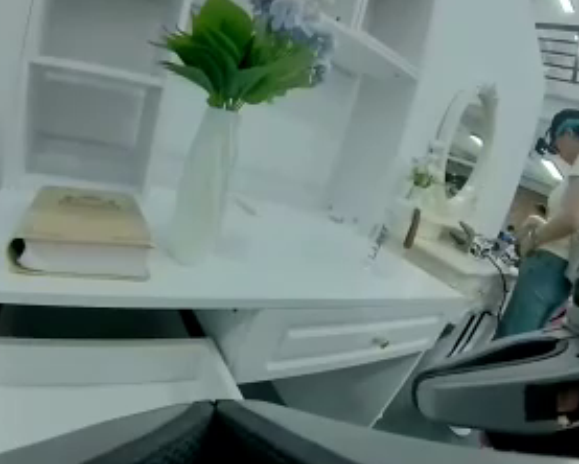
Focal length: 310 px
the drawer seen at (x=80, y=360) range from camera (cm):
35
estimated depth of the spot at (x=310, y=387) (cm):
109
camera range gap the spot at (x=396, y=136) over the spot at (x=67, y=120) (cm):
37
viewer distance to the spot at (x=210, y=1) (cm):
28
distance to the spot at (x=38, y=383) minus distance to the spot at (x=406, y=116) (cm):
-67
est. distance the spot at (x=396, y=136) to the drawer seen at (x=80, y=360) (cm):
104
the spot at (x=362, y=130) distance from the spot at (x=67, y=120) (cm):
94
